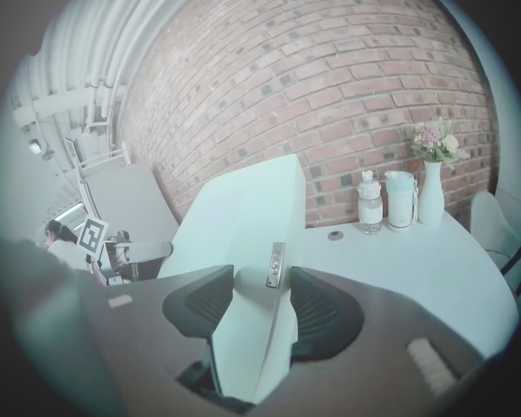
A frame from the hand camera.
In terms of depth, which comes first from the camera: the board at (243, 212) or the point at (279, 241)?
The point at (279, 241).
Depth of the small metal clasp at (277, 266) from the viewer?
8.8 centimetres.
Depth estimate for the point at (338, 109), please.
29.8 centimetres.
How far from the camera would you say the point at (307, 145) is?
39.1 centimetres.
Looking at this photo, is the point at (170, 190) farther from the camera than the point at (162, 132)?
Yes.
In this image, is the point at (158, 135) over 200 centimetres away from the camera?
No.
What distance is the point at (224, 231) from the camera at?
12.6 centimetres.
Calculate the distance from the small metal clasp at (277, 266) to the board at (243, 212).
6.2 centimetres.
